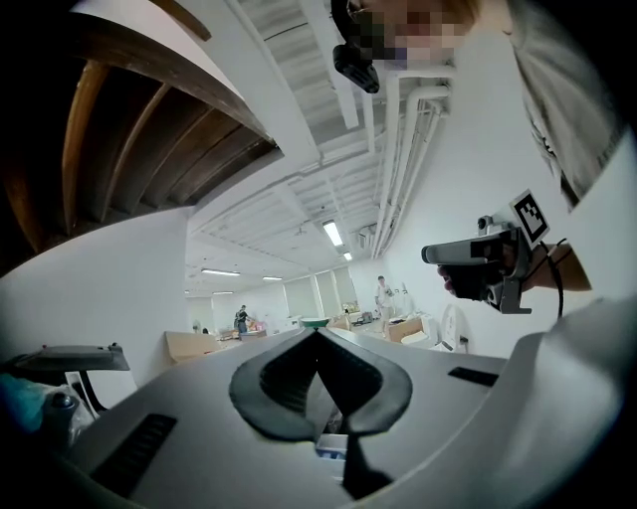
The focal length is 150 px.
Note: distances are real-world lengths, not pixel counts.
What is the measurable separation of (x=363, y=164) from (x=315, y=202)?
902 mm

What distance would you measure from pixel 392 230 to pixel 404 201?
4.724 ft

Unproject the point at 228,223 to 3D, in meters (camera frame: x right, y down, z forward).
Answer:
(-1.406, -0.518, 2.164)

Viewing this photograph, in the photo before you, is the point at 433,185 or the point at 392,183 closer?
the point at 433,185

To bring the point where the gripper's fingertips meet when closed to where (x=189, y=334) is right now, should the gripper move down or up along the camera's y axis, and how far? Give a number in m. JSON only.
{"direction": "down", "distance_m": 0.697}

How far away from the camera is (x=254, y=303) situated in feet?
17.250

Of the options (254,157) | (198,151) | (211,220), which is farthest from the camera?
(211,220)

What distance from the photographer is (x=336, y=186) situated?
6.441 ft

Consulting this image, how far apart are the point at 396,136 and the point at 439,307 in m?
2.331

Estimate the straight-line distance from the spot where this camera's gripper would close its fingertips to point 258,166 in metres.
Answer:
1.463

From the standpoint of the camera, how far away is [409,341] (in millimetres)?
2083

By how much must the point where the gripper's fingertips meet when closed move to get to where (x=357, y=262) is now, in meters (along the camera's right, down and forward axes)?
(1.342, 0.189, 4.758)

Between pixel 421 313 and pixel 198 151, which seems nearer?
pixel 198 151

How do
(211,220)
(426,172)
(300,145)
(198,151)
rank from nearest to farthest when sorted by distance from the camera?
(198,151) < (300,145) < (426,172) < (211,220)

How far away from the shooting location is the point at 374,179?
1.936m

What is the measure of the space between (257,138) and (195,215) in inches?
45.62

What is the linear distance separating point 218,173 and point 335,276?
4439mm

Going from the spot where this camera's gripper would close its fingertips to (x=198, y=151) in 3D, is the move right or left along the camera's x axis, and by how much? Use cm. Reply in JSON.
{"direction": "left", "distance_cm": 76.9}

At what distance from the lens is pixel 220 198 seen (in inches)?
52.01

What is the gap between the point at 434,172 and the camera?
122.1 centimetres

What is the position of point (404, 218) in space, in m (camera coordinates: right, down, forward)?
(1.601, -0.688, 2.483)

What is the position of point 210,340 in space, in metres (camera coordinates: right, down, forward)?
(-1.084, 0.868, 1.225)

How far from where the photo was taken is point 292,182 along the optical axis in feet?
5.621

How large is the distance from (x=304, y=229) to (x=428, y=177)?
1.870 m

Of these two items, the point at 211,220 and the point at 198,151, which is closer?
the point at 198,151

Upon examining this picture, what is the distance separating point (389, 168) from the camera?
1258 millimetres

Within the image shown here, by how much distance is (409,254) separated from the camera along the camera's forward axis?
272.3cm
